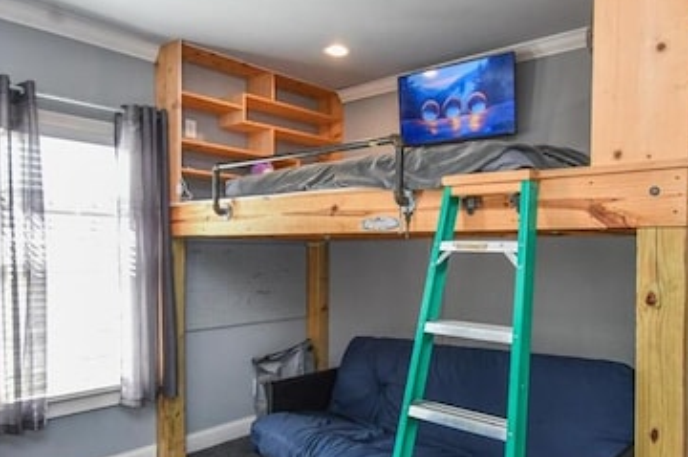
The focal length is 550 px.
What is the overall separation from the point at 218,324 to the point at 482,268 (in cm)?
189

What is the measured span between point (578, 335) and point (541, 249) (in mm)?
549

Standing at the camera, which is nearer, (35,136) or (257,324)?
(35,136)

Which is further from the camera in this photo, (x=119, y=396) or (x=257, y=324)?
(x=257, y=324)

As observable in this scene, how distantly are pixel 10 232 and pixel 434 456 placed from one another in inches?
96.1

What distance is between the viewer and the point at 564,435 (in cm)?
264

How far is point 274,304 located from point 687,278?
3.22 meters

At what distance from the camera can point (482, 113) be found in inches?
135

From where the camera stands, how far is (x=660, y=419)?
1.52 m

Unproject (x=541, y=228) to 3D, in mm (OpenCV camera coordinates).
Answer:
(658, 1, 1777)

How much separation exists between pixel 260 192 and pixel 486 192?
1.49 m

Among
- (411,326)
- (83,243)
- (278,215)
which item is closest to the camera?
(278,215)

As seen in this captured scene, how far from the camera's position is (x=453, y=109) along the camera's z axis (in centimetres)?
355

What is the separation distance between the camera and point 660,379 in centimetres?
151

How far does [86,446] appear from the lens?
10.8 feet

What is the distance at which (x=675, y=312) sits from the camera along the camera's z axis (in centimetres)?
150

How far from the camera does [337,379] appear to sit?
3.76m

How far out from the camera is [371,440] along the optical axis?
10.1 ft

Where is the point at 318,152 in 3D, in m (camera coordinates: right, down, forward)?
(-0.11, -0.36, 2.66)

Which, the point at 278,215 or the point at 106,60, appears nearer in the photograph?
the point at 278,215

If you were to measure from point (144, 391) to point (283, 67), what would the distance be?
7.59ft

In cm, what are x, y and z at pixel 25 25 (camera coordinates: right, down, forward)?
(-169, -108, 311)

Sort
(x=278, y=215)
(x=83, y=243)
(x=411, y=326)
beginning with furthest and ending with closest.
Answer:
(x=411, y=326), (x=83, y=243), (x=278, y=215)
